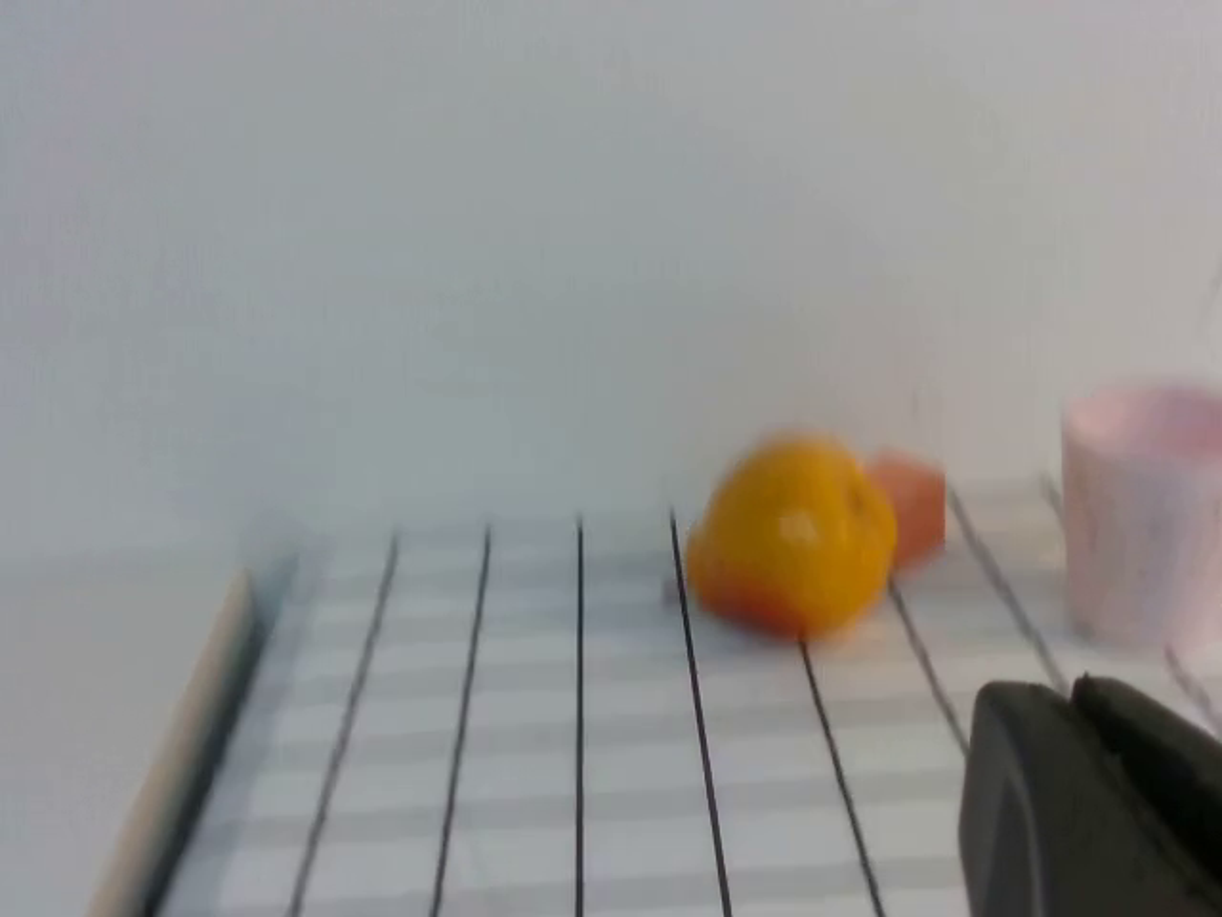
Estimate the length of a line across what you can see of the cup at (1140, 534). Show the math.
Real size ≈ 11.4 cm
Endpoints: (1140, 386), (1140, 646)
Size in the image = 646 - 386 = 260 px
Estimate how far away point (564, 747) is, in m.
0.46
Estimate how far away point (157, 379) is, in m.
0.58
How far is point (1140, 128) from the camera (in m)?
0.55
